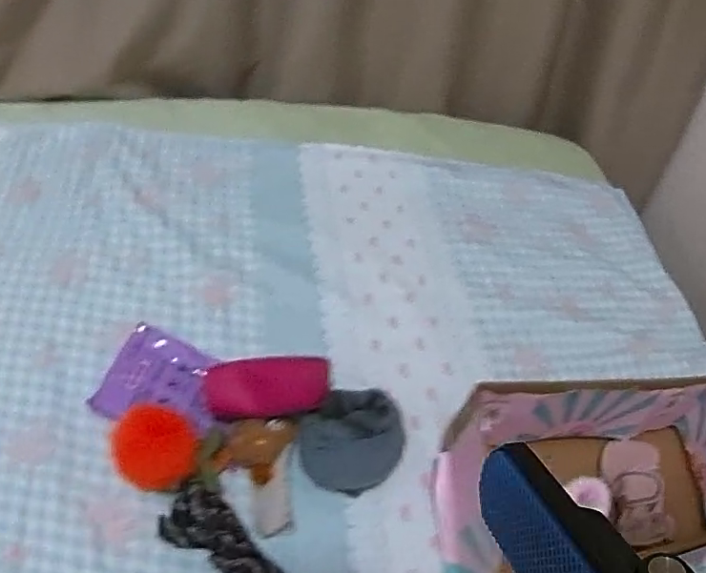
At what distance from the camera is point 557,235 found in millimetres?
834

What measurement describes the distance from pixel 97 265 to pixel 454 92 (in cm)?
64.3

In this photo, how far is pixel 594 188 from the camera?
956mm

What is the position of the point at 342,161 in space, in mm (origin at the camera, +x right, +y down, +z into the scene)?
(-11, -179, 834)

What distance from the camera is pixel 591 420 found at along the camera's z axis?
0.534 meters

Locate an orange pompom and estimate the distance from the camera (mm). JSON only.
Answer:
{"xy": [152, 447], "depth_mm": 443}

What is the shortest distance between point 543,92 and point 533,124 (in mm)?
61

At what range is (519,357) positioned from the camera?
658 millimetres

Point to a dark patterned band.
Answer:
(221, 538)

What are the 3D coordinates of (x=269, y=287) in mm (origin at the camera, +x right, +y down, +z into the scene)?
(-93, 1, 649)

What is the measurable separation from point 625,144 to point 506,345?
0.533 meters

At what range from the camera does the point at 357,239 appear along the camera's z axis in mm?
732

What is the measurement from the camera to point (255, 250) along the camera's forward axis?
68.2cm

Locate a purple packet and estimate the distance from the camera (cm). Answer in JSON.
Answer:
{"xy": [145, 370], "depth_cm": 54.3}

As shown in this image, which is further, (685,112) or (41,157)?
(685,112)

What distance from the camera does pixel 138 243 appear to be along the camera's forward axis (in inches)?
25.61

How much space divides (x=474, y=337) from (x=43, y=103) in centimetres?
70.9

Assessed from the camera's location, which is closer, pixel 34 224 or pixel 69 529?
pixel 69 529

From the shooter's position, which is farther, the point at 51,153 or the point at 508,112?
the point at 508,112

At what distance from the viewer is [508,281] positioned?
740mm

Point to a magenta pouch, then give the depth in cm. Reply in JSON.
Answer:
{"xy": [264, 384], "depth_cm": 48.6}

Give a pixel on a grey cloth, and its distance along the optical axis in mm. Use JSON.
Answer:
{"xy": [350, 452], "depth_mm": 478}
